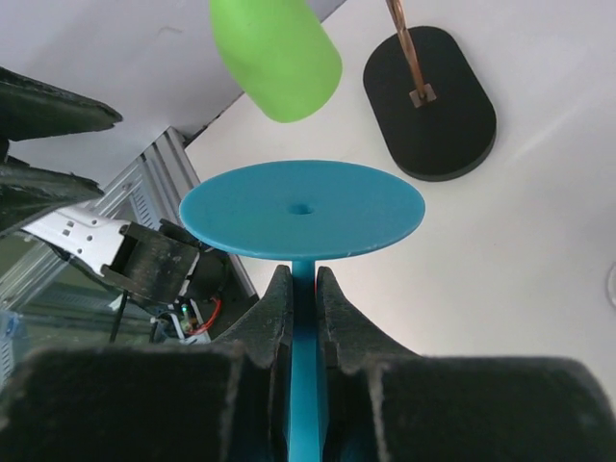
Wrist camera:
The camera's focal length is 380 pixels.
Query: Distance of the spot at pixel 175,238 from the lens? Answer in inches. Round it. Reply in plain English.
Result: About 16 in from the camera.
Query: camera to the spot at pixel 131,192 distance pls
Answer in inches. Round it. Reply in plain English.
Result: It's 26 in away.
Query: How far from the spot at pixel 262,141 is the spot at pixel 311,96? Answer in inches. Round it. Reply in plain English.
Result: About 11 in apart.
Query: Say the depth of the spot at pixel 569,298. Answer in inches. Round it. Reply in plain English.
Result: Approximately 13 in.
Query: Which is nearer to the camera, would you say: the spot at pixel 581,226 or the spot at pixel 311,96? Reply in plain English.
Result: The spot at pixel 311,96 is nearer.
